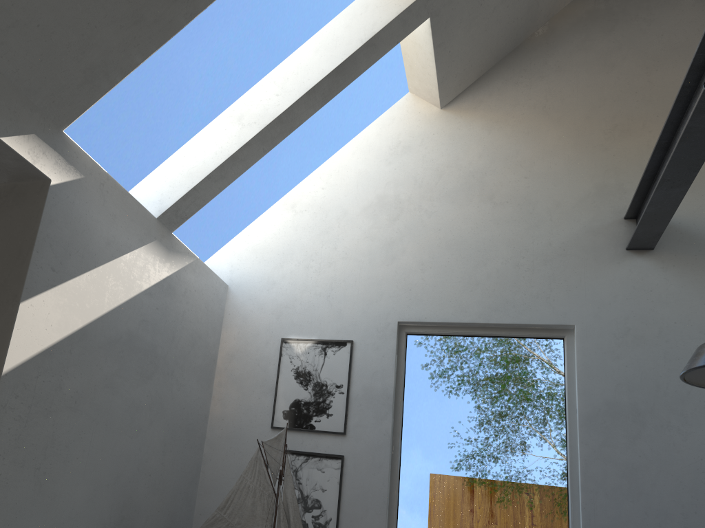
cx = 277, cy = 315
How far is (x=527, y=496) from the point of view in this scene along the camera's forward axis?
325 cm

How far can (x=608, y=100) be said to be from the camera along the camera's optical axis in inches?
147

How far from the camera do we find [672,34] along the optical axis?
147 inches

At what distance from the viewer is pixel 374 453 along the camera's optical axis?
3484 mm

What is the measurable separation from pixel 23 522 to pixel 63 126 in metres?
1.62

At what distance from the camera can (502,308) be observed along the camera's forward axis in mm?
3518

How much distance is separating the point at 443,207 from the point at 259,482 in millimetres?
2070

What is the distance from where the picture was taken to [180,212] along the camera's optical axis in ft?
10.9

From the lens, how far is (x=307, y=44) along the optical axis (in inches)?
131

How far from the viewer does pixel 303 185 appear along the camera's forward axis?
4.22 meters

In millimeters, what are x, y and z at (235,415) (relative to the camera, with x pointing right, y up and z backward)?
(-280, -639, -3832)

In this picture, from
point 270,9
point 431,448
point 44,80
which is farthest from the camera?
point 270,9

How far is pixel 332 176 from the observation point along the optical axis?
164 inches

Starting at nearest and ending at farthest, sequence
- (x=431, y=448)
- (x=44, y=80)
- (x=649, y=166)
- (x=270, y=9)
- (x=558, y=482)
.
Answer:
(x=44, y=80)
(x=649, y=166)
(x=558, y=482)
(x=431, y=448)
(x=270, y=9)

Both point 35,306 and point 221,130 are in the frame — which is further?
point 221,130

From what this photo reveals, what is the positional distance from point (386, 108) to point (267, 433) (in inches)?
372

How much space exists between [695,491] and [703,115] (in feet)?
5.90

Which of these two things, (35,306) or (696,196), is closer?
(35,306)

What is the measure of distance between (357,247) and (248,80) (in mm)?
8236

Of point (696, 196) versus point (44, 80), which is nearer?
point (44, 80)

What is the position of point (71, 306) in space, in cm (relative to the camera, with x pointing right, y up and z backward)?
(-89, 4, -261)

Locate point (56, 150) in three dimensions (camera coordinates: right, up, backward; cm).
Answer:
(-92, 69, -251)

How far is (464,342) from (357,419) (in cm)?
79
